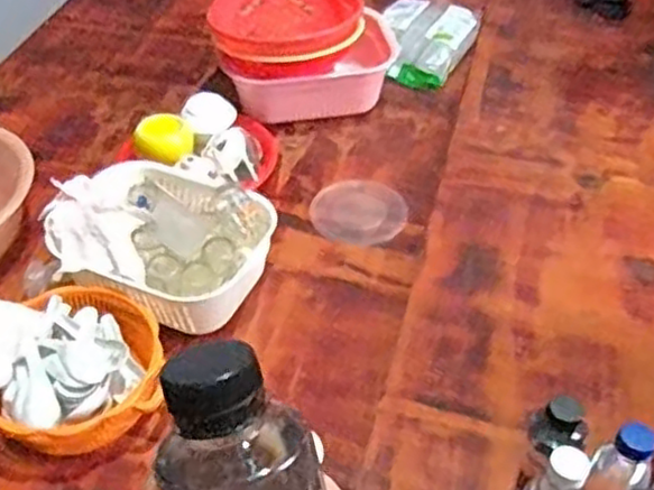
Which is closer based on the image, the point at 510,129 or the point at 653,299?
the point at 653,299

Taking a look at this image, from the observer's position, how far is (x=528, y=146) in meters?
1.296

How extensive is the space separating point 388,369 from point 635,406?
28.4 cm

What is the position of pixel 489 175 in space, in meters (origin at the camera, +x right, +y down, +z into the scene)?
(0.255, -0.109, 1.246)

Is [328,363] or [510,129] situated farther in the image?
[510,129]

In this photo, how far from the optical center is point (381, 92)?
1410 millimetres

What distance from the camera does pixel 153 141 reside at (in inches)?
48.45

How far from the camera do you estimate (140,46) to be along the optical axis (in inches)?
61.26

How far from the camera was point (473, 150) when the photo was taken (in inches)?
50.74

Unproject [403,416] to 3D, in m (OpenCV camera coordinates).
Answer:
(0.089, 0.200, 0.912)

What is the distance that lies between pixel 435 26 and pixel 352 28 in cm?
23.1

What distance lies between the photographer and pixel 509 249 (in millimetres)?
1119

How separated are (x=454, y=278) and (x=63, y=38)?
0.958m

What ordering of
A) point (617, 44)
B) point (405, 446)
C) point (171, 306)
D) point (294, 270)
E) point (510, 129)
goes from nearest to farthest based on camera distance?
point (405, 446), point (171, 306), point (294, 270), point (510, 129), point (617, 44)

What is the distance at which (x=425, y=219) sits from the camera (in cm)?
116.8

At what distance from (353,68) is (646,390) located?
69.4cm

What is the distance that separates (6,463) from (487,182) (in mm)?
796

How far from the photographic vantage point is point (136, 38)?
62.29 inches

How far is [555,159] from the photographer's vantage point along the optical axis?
126.9 centimetres

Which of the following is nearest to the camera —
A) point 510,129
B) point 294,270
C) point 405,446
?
point 405,446

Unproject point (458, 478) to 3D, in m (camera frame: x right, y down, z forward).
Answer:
(0.142, 0.254, 0.852)

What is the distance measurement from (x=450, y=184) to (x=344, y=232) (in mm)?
197
